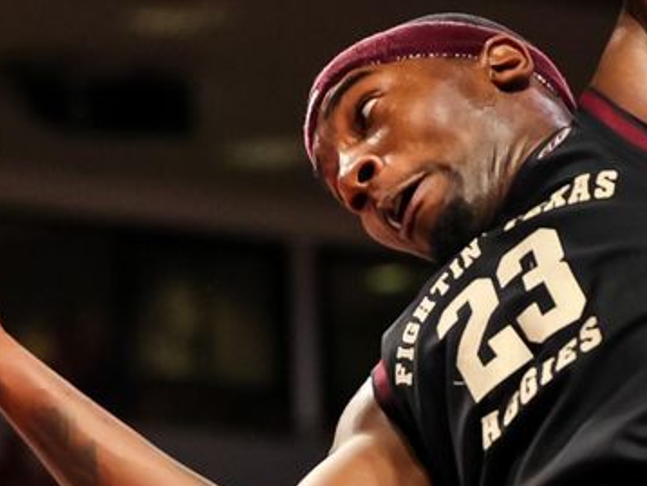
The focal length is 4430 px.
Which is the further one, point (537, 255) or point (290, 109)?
point (290, 109)

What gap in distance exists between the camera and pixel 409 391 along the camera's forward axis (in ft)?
16.4

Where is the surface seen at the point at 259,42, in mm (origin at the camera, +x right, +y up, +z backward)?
(-307, 959, -21179)

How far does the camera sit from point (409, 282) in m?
25.9

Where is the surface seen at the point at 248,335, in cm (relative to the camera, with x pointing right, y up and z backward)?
(-42, -52, -2497)

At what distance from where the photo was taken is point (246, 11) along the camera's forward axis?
20.5 metres

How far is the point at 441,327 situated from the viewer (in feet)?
15.8

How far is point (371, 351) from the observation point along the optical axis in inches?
1003

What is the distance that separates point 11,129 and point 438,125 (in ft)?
60.1

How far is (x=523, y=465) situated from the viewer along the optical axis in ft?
14.9

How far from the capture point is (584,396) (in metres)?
4.46

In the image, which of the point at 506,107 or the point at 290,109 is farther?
the point at 290,109

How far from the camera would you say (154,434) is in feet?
76.3

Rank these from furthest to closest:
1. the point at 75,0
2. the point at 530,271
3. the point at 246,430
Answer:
the point at 246,430, the point at 75,0, the point at 530,271

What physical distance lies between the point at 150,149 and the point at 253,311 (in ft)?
5.43

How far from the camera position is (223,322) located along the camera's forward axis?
81.6 feet

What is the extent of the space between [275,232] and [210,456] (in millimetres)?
2462

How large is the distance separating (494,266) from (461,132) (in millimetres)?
291

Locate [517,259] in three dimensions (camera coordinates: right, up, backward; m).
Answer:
(0.21, -0.02, -4.72)

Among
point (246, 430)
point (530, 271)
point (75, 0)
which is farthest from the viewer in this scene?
point (246, 430)

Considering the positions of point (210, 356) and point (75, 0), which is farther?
point (210, 356)

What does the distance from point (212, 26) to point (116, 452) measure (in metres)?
16.3

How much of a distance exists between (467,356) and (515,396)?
0.16m
